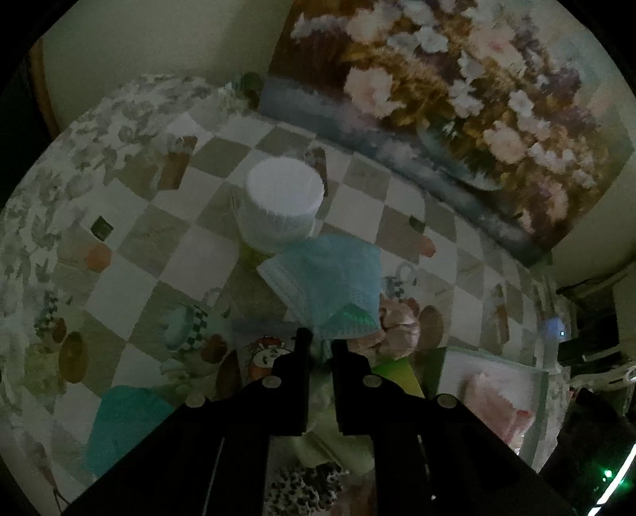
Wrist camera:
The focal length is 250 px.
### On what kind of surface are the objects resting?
The objects are resting on a table covered with a patterned, checkered tablecloth.

### I'd like the distance from the camera to the spot near (330,278). Measure in centimetres. Just the number.
11.4

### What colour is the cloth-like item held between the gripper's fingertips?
Light blue

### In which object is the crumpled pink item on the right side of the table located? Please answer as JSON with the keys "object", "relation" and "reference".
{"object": "crumpled pink item", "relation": "in", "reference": "rectangular open box"}

### depth of the flower painting near (457,99)
Measure in centimetres. Just the number.
21.8

